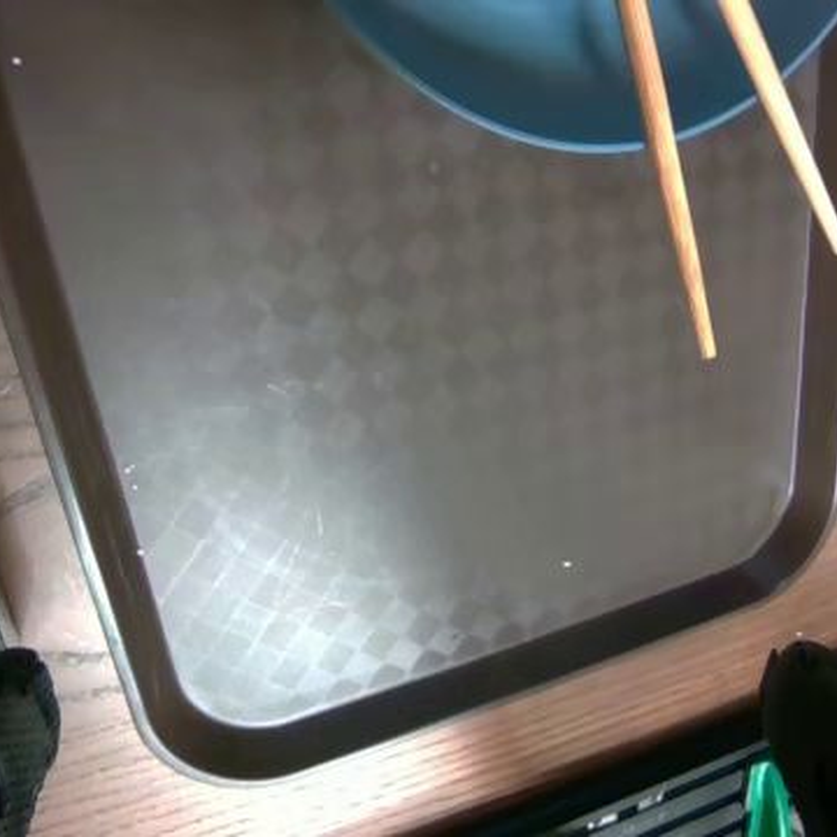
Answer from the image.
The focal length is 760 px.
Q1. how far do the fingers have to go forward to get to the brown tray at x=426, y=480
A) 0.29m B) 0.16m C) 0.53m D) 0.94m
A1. B

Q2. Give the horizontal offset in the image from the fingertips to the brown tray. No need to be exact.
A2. 0.01m right

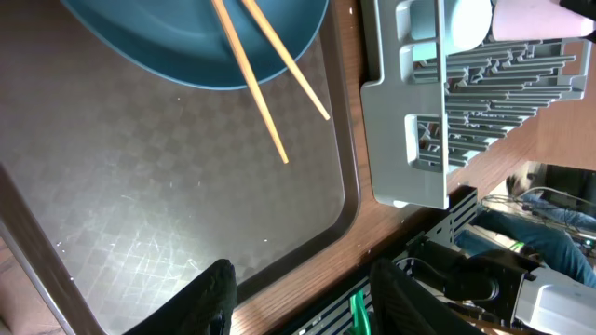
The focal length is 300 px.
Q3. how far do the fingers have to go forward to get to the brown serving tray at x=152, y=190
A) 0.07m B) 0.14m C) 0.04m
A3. B

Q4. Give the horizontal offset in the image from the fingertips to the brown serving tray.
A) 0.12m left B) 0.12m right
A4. A

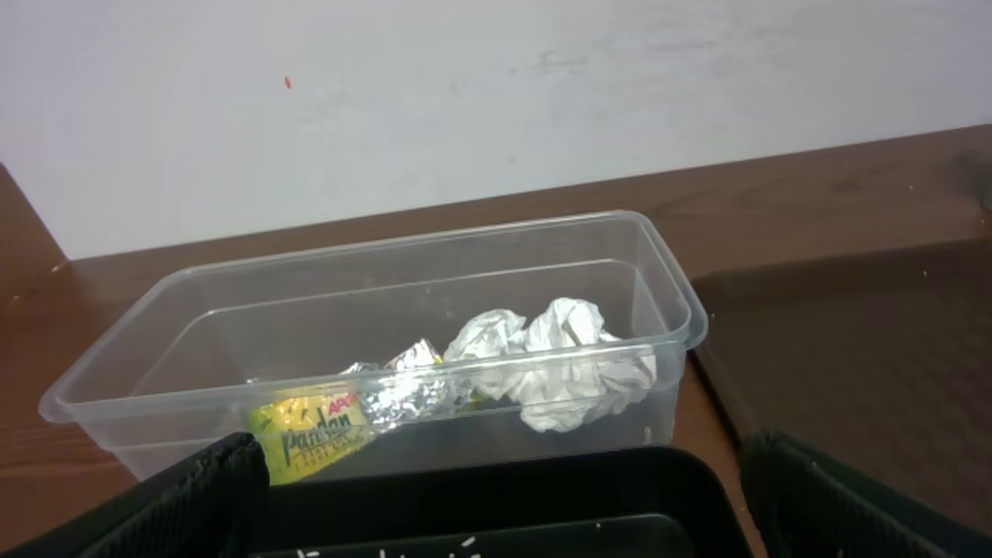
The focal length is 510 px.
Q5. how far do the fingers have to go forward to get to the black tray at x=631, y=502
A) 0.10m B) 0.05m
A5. A

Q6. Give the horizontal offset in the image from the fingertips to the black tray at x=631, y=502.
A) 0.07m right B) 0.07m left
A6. A

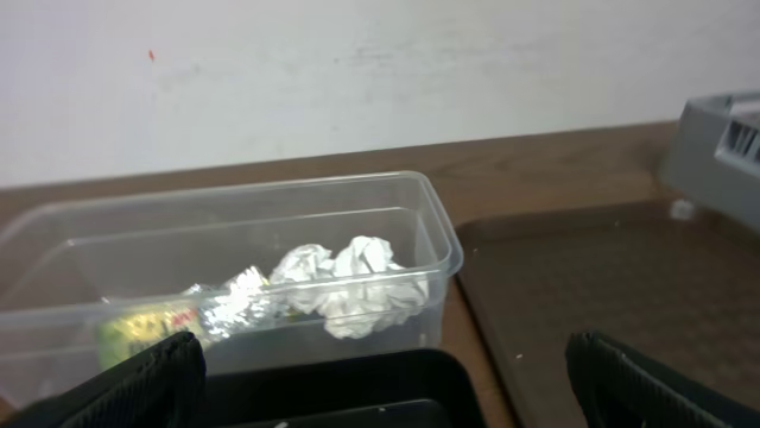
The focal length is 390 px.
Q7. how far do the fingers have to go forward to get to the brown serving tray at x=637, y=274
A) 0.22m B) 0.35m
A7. A

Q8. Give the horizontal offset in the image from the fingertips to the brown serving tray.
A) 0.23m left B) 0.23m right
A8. B

